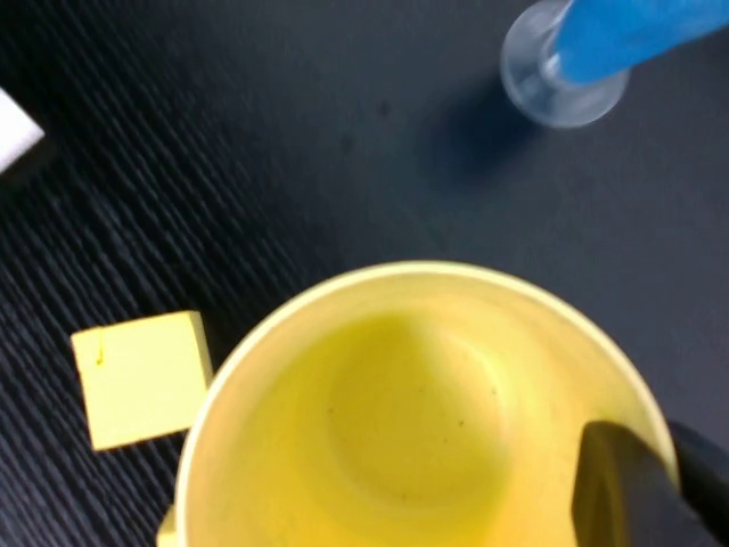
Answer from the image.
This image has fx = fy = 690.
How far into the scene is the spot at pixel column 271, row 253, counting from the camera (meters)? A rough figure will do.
0.28

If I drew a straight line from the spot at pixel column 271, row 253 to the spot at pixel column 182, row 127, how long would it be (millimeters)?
62

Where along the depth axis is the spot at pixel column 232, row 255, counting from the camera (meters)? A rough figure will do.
0.28

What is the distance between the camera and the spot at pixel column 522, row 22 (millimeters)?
302

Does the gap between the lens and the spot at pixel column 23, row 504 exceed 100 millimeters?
Yes.

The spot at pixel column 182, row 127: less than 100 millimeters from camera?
No.

